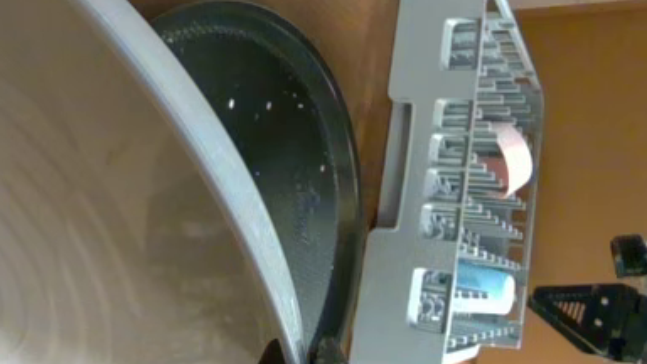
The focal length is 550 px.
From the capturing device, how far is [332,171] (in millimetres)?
530

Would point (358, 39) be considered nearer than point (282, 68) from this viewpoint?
No

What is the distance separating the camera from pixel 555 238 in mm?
1057

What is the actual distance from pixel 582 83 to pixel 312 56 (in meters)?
0.78

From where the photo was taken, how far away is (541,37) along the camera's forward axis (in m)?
1.08

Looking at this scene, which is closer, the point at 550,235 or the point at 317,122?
the point at 317,122

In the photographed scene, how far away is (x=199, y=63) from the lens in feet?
1.17

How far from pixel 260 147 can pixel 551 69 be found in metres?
0.84

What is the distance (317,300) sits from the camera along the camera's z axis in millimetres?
522

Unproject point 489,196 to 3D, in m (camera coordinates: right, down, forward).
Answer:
(0.247, 0.021, 0.824)

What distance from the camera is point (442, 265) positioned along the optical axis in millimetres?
578

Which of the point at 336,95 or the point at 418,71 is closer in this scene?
the point at 336,95

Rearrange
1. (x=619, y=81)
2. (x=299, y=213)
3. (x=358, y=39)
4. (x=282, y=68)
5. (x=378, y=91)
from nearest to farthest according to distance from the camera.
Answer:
1. (x=282, y=68)
2. (x=299, y=213)
3. (x=358, y=39)
4. (x=378, y=91)
5. (x=619, y=81)

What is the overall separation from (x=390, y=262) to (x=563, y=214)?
0.59 m

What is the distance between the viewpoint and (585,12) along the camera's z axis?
1.05 meters

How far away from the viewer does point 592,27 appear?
41.10 inches

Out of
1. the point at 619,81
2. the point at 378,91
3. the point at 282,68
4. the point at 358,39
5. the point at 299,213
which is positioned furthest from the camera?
the point at 619,81

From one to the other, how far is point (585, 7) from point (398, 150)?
2.151ft

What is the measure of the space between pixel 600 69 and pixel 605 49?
0.04m

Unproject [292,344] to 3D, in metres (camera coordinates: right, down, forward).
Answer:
(-0.005, 0.024, 0.083)

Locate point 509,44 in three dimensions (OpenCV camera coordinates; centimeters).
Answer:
(25.0, -18.5, 74.1)

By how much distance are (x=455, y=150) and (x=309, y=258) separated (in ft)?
0.71

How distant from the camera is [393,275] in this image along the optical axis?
597 millimetres
